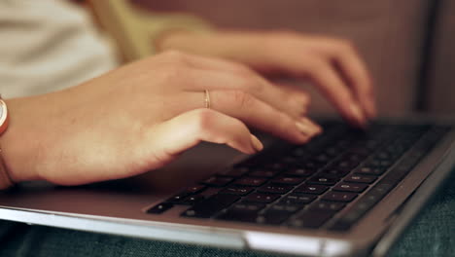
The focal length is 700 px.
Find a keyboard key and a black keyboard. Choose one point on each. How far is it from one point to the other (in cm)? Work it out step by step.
Keyboard key: pixel (210, 205), depth: about 39.8 cm
Black keyboard: pixel (313, 177), depth: about 44.4 cm
Gap across the image: about 6.5 cm
Depth gap = 44.4 - 39.8 = 4.6 cm
Distance = sqrt(gap across the image^2 + depth gap^2) = sqrt(6.5^2 + 4.6^2) = 8.0 cm
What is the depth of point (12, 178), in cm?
45.9
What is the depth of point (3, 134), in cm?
45.5
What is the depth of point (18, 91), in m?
0.623
